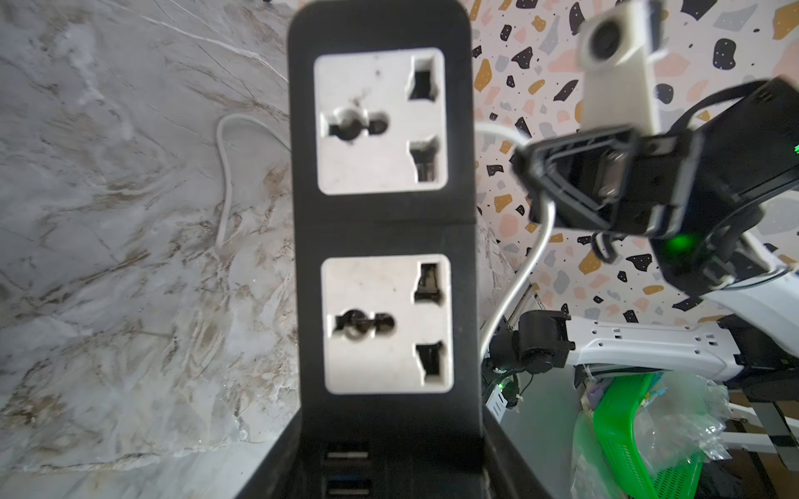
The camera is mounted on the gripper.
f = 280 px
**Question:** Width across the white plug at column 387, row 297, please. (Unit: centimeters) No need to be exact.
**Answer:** Roughly 3 centimeters.

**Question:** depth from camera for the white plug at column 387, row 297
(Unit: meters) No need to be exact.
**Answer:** The camera is 0.07 meters from the white plug at column 387, row 297.

